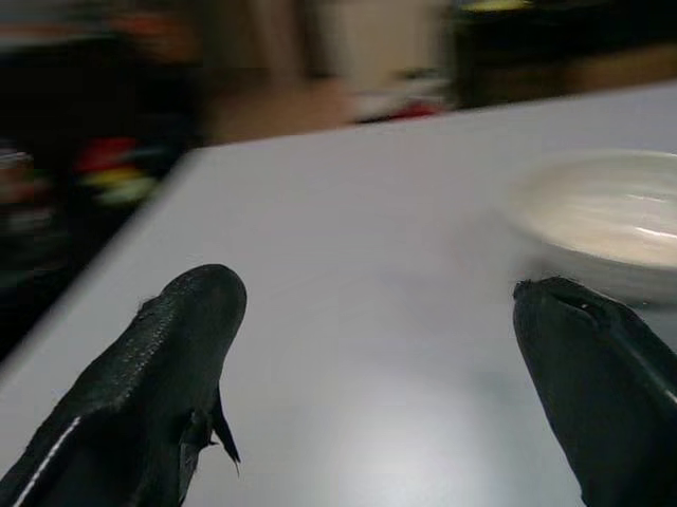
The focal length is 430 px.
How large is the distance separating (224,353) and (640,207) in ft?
1.166

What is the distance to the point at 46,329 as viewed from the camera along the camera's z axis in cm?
35.3

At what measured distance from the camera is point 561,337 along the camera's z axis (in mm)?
82

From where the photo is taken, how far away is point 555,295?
0.083 metres

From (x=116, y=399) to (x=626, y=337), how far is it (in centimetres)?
7.6

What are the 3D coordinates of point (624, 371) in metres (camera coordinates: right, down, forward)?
(0.044, 0.018, 0.067)

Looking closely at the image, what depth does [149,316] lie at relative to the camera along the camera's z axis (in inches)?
2.90

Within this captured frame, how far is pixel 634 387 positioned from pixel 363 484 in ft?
0.561

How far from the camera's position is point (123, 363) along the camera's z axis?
63 millimetres

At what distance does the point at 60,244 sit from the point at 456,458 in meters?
1.036

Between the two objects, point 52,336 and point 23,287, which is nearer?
point 52,336

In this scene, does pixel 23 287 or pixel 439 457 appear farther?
pixel 23 287

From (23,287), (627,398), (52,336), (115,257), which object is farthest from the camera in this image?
(23,287)

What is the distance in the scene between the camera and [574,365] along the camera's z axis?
0.079 metres

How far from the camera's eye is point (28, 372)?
1.022ft

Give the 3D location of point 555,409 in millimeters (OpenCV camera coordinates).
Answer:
(45, 32, 90)

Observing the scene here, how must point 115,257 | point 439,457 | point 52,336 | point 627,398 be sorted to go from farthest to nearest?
point 115,257, point 52,336, point 439,457, point 627,398

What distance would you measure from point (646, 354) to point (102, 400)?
0.260 feet

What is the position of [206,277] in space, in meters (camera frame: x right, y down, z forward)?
(-0.027, 0.004, 0.086)

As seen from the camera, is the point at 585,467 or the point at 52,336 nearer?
the point at 585,467

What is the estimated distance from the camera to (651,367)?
0.208ft

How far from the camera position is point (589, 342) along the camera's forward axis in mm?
73

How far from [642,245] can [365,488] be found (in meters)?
0.261
